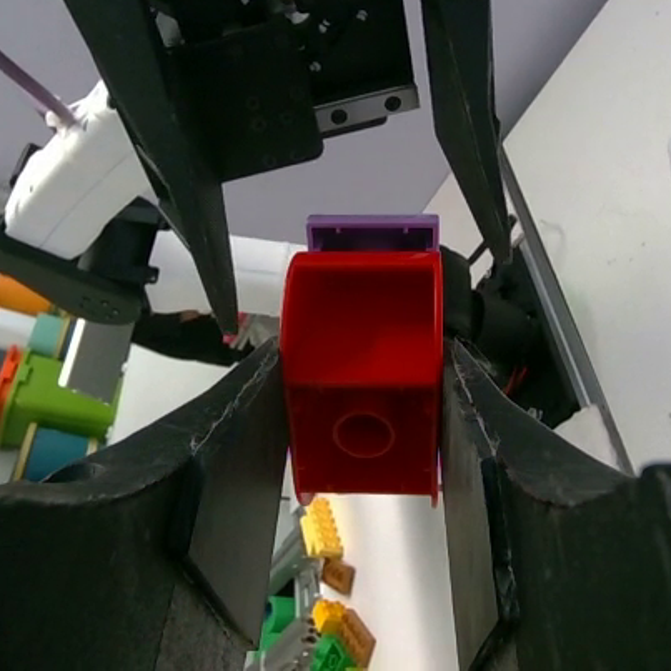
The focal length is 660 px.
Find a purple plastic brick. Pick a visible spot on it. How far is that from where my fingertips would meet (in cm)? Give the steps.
Where the fingertips would meet: at (365, 349), depth ≈ 14.9 cm
Purple plastic brick: at (330, 233), depth ≈ 15.9 cm
Ahead = object depth - fingertip depth = 15.9 - 14.9 = 1.0 cm
Right of the fingertips ≈ -0.9 cm
Down from the fingertips ≈ -2.7 cm
Distance = √(ahead² + right² + down²) = √(1.0² + (-0.9)² + (-2.7)²) = 3.0 cm
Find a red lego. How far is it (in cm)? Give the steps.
Location: (363, 312)
Edge pixels: (362, 252), (362, 492)
Span in the image = 492 - 252 = 240 px
Physical span ≈ 5.2 cm
Distance = focal length × physical span / span in the image = 660 × 5.2 / 240 = 14.3 cm
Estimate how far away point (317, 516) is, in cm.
85.1
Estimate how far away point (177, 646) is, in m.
0.073
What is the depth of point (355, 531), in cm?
80.5
